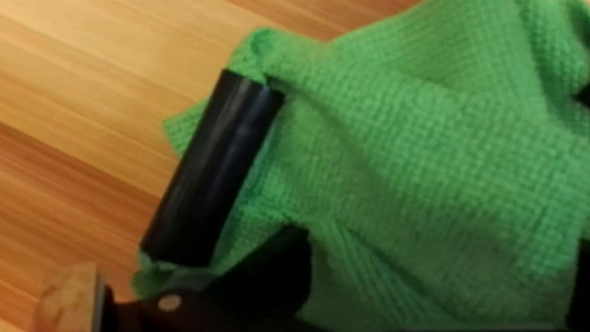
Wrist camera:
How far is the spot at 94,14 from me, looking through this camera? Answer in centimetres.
19.0 centimetres

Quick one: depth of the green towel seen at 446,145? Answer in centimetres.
12.3 centimetres

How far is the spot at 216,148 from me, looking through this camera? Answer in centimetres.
13.9 centimetres

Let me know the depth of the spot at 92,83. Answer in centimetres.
19.4 centimetres

